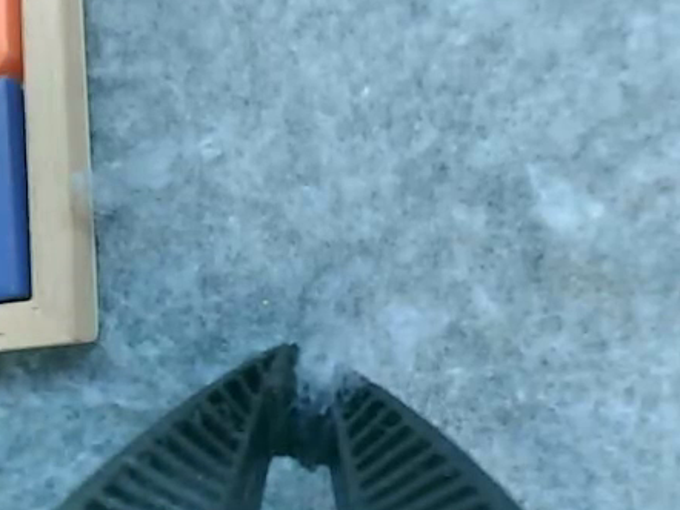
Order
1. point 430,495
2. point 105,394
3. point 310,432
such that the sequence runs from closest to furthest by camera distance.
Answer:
point 430,495, point 310,432, point 105,394

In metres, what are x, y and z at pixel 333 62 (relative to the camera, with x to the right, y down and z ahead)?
(-0.001, -0.040, 0.142)

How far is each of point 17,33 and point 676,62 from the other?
5.25 inches

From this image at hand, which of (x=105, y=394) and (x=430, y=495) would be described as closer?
(x=430, y=495)

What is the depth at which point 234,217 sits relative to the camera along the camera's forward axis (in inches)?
5.63

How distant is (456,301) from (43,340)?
0.269 feet

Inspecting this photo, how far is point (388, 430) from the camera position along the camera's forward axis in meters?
0.106

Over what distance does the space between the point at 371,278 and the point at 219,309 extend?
3.2 cm

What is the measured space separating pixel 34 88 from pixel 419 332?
94 mm

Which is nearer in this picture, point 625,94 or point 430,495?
point 430,495

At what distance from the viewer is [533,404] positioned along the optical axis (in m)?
0.130

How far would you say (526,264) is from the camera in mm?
132

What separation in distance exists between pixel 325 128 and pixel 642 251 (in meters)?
0.065

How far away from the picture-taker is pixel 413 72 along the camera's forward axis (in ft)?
0.456

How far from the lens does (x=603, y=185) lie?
0.429 feet

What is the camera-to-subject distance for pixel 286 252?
0.140m

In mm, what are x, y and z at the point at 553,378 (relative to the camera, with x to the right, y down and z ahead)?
(40, 23, 129)

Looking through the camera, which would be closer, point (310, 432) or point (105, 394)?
point (310, 432)

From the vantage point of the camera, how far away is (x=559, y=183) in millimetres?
132

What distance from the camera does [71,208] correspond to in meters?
0.143

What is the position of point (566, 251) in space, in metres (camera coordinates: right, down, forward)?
(0.043, -0.001, 0.131)

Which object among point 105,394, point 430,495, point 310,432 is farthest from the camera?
point 105,394

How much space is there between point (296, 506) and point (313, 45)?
9.3 cm
